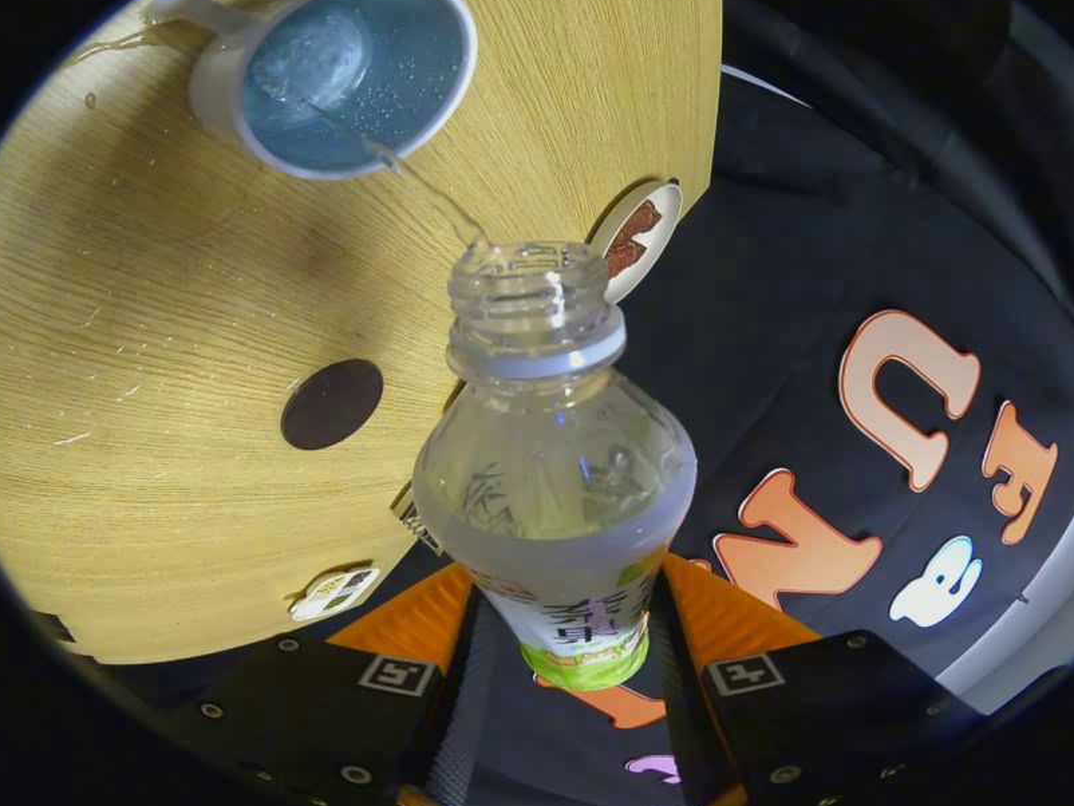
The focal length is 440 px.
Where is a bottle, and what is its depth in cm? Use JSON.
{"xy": [556, 477], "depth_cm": 8.1}
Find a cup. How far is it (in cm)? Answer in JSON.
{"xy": [336, 75], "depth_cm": 13.0}
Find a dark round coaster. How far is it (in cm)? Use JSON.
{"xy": [332, 403], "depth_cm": 34.8}
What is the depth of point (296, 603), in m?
0.481
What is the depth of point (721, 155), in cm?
76.7
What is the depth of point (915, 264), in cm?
65.9
